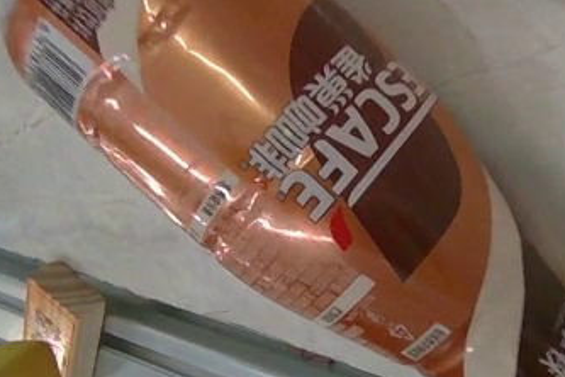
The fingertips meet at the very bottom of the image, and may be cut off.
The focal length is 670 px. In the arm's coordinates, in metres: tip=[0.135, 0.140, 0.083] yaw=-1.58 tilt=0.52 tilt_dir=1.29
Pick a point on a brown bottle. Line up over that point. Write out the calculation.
Brown bottle: at (306, 174)
Spot straight below the gripper: (477, 244)
Offset right in the image ≈ -0.025 m
Offset up in the image ≈ 0.017 m
Image right, in the arm's axes = (cos(yaw), sin(yaw)) = (cos(-1.58), sin(-1.58)) = (-0.009, -1.000)
Image up, in the arm's axes = (-sin(yaw), cos(yaw)) = (1.000, -0.009)
Move = offset right × image right + offset up × image up = -0.025 × (-0.009, -1.000) + 0.017 × (1.000, -0.009) = (0.017, 0.025) m
Goal = tip + move = (0.135, 0.140) + (0.017, 0.025) = (0.152, 0.165) m
Length of the move = √(0.017² + 0.025²) = 0.030 m
Lined up already (within 0.02 m)? 0.030 ≥ 0.02, so no
